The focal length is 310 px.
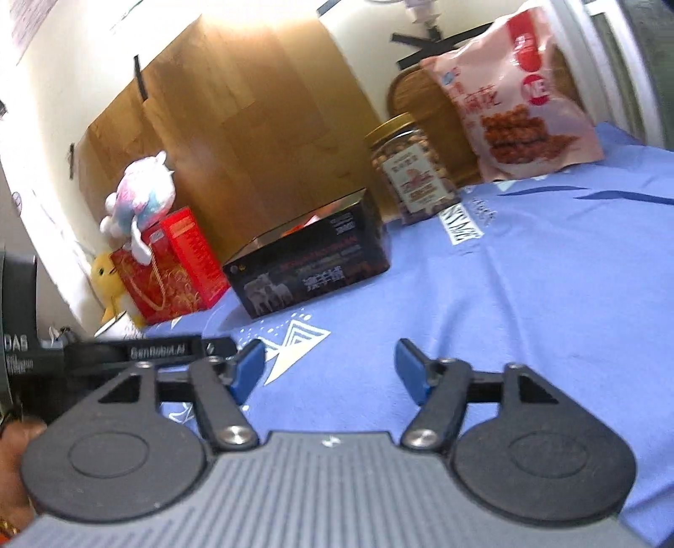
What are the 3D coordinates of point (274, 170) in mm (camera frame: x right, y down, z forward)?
(-102, -184, 554)

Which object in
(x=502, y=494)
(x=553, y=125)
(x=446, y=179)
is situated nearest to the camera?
(x=502, y=494)

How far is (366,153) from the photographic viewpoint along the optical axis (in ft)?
1.707

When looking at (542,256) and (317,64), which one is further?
(317,64)

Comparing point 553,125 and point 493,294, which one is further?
point 553,125

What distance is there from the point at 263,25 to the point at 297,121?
20.4 cm

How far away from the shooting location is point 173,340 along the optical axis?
0.510 ft

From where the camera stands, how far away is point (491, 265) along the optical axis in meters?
0.240

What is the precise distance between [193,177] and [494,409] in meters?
0.631

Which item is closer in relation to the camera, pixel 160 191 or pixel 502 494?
pixel 502 494

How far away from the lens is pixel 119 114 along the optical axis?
0.521 meters

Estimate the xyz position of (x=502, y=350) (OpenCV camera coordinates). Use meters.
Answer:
(0.105, 0.049, 0.165)

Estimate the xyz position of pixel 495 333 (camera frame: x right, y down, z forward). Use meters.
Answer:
(0.107, 0.042, 0.179)

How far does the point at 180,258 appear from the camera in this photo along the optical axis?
0.529m

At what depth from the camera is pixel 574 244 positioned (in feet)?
0.652

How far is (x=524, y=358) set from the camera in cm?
15.1

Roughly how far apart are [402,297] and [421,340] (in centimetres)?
6.8

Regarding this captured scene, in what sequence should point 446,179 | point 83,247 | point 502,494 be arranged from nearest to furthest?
1. point 502,494
2. point 446,179
3. point 83,247

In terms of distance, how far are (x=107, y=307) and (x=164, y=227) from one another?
280mm

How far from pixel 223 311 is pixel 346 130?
36.7 cm

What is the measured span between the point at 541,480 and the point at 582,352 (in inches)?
5.62

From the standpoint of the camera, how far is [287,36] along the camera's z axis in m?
0.431

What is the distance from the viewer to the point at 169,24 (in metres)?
0.427
